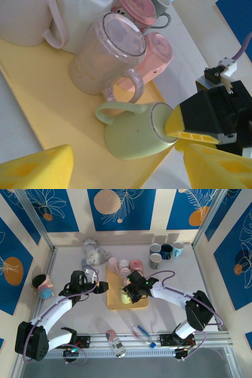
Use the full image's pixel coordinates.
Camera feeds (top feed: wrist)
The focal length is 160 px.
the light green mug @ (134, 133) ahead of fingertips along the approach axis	104 millimetres
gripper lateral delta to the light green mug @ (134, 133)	right 9 millimetres
